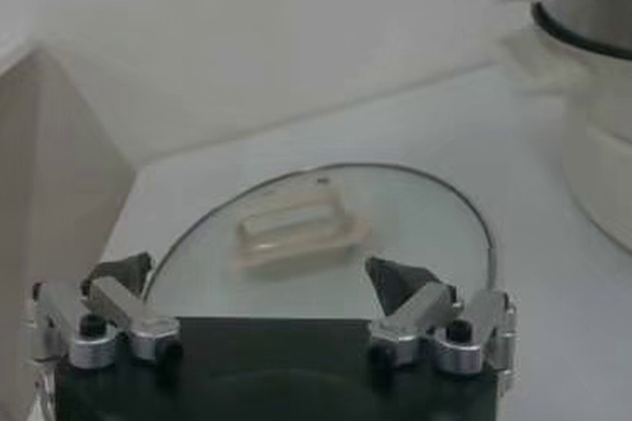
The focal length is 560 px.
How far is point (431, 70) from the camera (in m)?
0.644
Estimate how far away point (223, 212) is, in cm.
55.2
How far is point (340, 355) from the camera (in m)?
0.149
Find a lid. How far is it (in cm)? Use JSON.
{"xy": [267, 259], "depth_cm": 42.7}
